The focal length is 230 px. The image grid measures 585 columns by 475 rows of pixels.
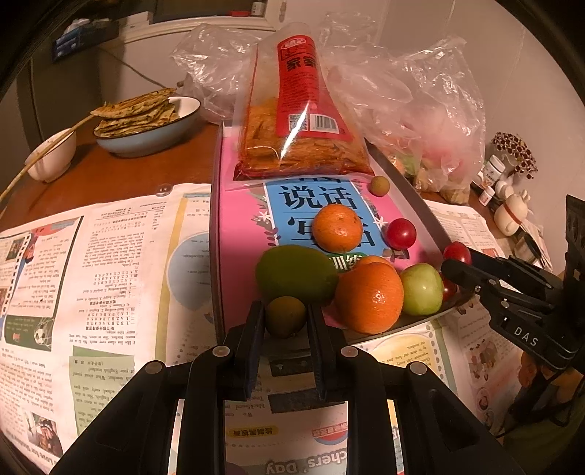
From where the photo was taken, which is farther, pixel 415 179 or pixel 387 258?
pixel 415 179

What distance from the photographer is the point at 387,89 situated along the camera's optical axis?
225 mm

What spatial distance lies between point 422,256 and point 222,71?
1.308 feet

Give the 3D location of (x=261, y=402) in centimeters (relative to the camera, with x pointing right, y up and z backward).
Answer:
(-1.7, -9.7, -12.0)

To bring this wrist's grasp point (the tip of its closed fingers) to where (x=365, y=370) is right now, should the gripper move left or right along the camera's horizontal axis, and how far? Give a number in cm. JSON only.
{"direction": "right", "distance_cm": 2.6}

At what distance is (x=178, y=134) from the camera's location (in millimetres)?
267

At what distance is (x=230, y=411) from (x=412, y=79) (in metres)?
0.405

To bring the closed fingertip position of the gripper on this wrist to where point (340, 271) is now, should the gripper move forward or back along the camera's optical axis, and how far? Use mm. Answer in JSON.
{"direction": "forward", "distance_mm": 53}

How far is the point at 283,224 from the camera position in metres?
0.205

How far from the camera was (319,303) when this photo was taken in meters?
0.127

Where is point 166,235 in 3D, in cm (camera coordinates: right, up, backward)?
(-11.1, 1.3, -18.5)

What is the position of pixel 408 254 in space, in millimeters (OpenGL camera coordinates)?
(125, -5, -211)

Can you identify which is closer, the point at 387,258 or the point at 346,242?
the point at 346,242

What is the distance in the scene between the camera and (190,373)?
2.42 inches

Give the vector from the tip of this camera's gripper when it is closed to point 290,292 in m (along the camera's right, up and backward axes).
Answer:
(0.002, 0.010, 0.004)

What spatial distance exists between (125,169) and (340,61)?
340mm

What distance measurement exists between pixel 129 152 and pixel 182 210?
156 mm

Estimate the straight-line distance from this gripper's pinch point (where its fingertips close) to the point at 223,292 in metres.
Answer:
0.052

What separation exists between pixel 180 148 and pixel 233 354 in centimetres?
31.1

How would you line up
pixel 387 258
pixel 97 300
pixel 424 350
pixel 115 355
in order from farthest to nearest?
pixel 387 258, pixel 424 350, pixel 97 300, pixel 115 355

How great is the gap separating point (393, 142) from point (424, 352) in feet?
0.897

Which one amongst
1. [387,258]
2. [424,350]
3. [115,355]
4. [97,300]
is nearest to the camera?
[115,355]

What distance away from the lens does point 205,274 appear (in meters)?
0.170

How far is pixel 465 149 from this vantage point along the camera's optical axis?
0.235 m

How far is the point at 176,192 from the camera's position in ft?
0.730

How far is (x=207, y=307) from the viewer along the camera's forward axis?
0.154 meters

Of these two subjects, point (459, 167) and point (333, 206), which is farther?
point (459, 167)
